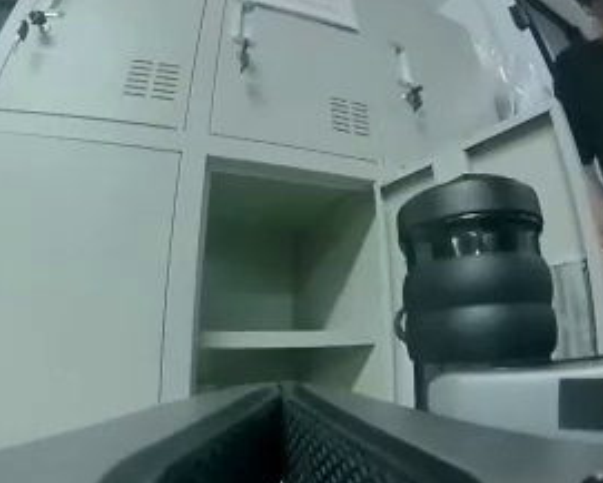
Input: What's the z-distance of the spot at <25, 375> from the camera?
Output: 27.8 cm
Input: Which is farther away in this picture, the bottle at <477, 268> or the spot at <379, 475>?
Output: the bottle at <477, 268>
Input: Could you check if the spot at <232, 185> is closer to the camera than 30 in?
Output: yes
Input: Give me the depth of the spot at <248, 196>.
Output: 58.9 cm
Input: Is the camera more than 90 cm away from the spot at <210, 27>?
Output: no
